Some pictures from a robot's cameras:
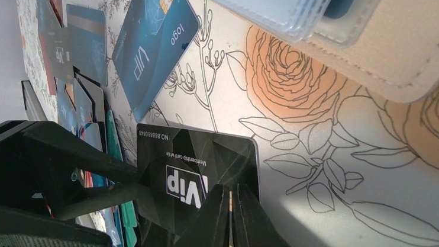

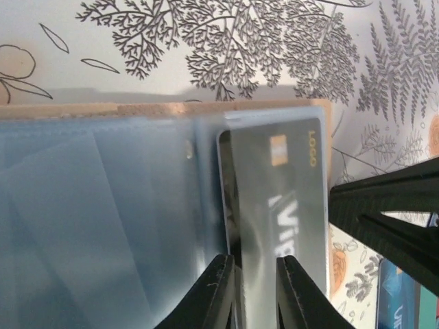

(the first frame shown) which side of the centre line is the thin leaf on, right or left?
Right.
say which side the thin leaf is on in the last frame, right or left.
Left.
